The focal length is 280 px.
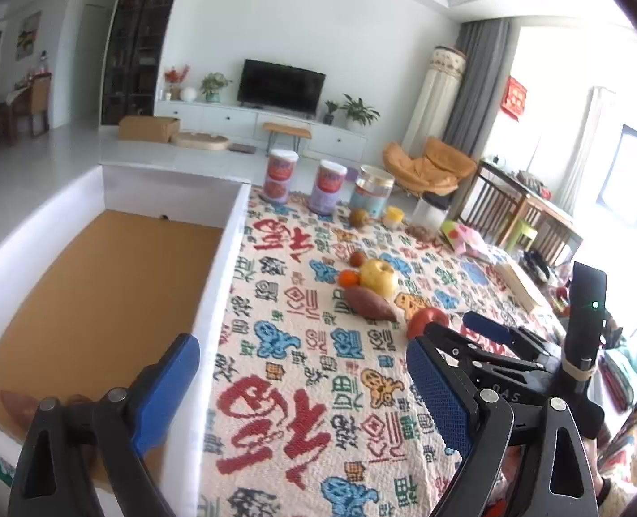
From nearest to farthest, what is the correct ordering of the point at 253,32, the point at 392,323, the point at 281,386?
the point at 281,386
the point at 392,323
the point at 253,32

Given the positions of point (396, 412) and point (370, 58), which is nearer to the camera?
point (396, 412)

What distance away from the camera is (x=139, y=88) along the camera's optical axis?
7.053 feet

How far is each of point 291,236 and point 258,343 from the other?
0.860 feet

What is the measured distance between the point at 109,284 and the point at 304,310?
28.6 cm

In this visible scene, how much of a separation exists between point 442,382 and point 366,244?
52.8 centimetres

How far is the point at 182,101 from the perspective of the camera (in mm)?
2335

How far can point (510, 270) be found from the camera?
0.684 meters

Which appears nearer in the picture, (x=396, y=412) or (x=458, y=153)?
(x=396, y=412)

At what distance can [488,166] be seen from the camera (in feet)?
6.967

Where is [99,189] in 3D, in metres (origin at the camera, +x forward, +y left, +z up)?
(0.385, 0.406, 0.131)

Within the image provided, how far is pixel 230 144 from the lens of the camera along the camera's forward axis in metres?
2.591

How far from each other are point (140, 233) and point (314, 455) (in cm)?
42.5

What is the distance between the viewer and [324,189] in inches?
24.25

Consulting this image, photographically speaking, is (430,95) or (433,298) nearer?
(433,298)

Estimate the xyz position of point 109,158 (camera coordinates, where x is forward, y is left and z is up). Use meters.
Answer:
(1.785, 1.797, 0.888)

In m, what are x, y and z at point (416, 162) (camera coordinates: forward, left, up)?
(2.429, -0.947, 0.915)

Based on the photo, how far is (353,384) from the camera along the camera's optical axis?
315 millimetres

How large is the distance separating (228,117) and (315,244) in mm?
2606

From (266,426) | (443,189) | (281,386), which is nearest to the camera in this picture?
(266,426)

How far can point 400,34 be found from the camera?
219.6 centimetres

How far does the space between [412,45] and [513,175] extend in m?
1.781

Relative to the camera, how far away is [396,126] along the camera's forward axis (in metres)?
2.830
